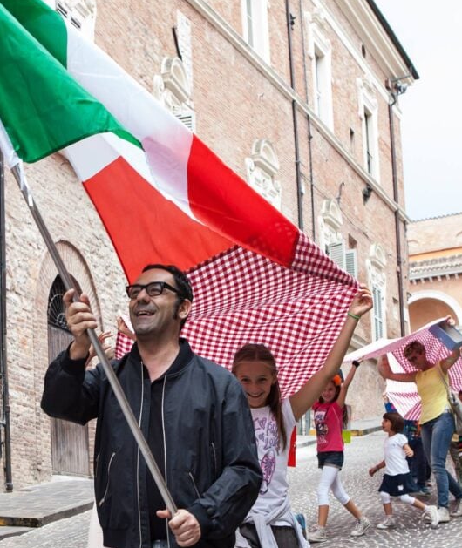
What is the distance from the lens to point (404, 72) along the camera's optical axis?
38093 millimetres

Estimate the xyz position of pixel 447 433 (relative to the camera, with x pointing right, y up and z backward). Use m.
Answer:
(2.08, -1.53, -10.44)

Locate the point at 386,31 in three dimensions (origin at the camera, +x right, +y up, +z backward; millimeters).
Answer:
(5142, 8009, -36031)

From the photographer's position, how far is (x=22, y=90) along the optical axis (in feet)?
13.6

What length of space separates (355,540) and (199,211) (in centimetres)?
533

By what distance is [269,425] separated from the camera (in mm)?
4864

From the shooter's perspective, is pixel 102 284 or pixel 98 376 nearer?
pixel 98 376

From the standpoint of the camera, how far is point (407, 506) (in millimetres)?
11233

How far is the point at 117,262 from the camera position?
58.0ft

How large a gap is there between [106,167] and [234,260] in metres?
0.84

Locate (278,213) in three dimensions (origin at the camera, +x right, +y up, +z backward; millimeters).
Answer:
(210, 265, -4822)

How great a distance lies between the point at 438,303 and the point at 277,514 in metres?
55.1

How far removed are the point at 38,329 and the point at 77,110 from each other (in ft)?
36.8

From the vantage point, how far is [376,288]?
109 feet

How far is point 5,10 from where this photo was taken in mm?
4339

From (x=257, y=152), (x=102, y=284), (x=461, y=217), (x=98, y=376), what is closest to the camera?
(x=98, y=376)

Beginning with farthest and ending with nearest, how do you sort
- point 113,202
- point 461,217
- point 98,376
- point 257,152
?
point 461,217 → point 257,152 → point 113,202 → point 98,376

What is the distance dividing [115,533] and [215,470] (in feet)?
1.23

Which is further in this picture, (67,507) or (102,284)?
(102,284)

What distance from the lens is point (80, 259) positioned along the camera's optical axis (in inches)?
642

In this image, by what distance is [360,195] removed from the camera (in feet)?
106

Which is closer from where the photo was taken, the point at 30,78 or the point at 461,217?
the point at 30,78

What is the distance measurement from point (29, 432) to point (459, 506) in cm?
610
